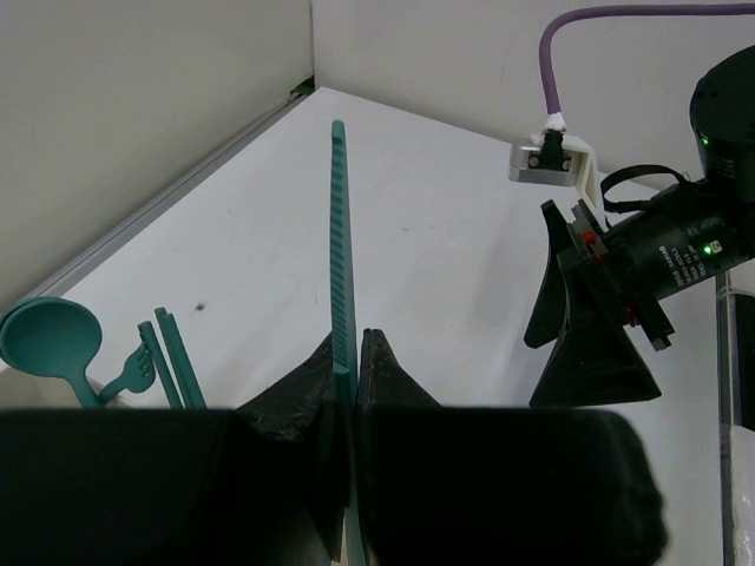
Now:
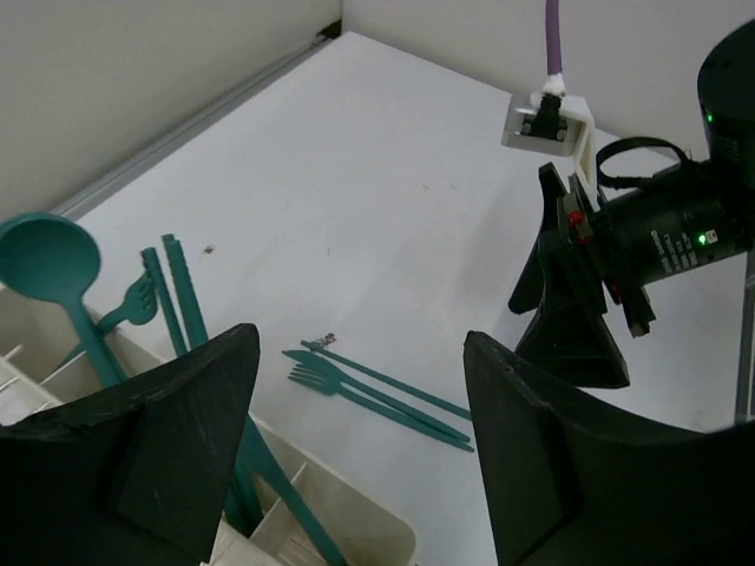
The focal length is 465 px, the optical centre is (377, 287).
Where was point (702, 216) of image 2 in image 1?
moved
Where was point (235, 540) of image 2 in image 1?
out of view
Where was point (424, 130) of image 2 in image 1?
[399, 174]
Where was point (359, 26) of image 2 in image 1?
[331, 81]
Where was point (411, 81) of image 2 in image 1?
[383, 129]
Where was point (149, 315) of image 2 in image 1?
[148, 382]
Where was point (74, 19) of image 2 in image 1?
[63, 104]
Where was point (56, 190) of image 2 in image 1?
[49, 262]
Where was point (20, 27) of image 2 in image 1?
[13, 117]
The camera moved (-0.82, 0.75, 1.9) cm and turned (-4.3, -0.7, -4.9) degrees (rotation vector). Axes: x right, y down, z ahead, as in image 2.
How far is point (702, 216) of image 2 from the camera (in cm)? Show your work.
Match in image 1: it moved, so can't triangulate
Depth ≈ 23.3 cm
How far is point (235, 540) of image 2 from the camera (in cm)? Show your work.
Match in image 1: out of view, so can't triangulate
Depth ≈ 19.1 cm
